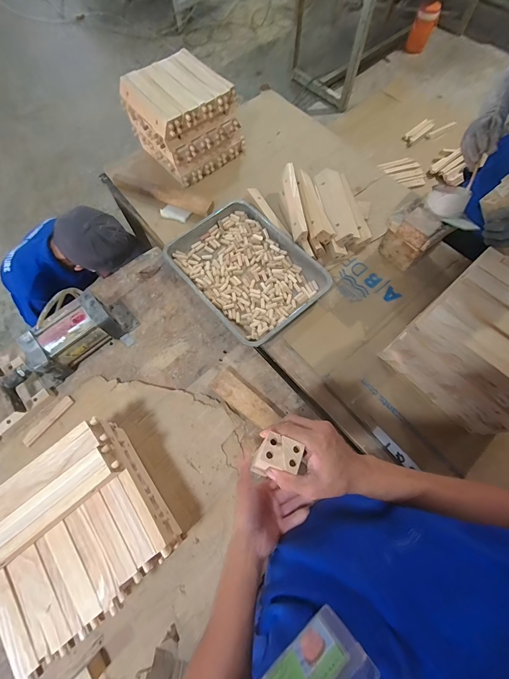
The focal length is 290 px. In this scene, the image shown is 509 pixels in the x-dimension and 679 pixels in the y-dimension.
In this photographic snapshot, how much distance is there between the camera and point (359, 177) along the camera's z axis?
0.936 metres

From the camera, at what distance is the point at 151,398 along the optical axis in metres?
0.669

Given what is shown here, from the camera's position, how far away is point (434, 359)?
0.570 m

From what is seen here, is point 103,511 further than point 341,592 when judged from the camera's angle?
Yes

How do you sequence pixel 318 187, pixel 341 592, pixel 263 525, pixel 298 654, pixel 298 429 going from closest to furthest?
pixel 298 654
pixel 341 592
pixel 298 429
pixel 263 525
pixel 318 187

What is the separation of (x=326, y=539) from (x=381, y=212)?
0.854 m

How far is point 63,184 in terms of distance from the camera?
2.023 metres

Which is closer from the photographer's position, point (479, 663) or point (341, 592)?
point (479, 663)

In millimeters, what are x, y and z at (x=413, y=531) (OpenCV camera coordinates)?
(169, 204, 312)

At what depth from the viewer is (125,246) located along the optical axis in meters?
0.903

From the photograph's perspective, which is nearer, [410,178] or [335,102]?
[410,178]

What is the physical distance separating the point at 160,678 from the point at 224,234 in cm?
93.5

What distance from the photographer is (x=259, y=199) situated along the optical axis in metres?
0.875

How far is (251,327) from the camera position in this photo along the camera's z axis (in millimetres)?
735

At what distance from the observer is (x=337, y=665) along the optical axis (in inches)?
8.33

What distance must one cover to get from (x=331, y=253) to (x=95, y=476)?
2.447 ft

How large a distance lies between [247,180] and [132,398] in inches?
28.77

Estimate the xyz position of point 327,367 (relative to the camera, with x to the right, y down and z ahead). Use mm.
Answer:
(176, 68, 709)

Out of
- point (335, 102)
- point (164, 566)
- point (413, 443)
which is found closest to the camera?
point (164, 566)

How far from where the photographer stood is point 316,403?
27.69 inches

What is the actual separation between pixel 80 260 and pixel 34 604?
2.587 ft

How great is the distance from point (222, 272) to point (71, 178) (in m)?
1.966

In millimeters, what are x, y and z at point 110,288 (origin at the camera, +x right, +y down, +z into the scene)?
(-387, -137, 790)
